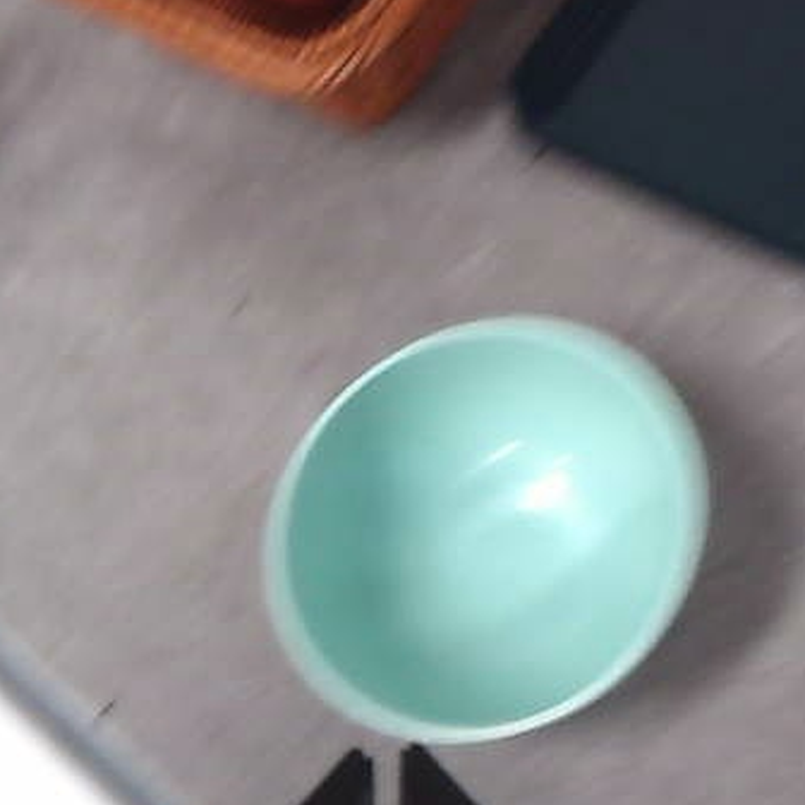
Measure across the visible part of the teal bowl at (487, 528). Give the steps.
True size ≈ 13.0 cm
Edge pixels: (294, 660), (678, 403)
Size in pixels = √((678 − 294)² + (660 − 403)²) = 462 px
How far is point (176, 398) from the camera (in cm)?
41.1
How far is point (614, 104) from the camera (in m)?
0.387
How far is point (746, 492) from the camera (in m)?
0.329
